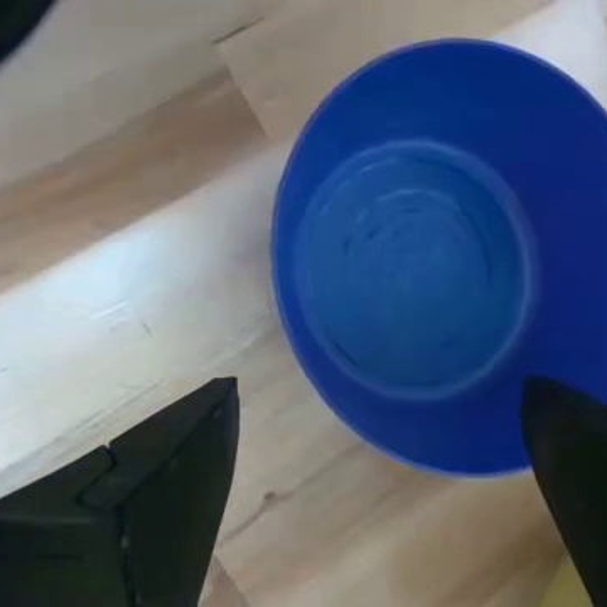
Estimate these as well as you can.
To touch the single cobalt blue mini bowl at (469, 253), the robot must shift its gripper 38 mm to the right, 7 mm up and 97 mm forward.
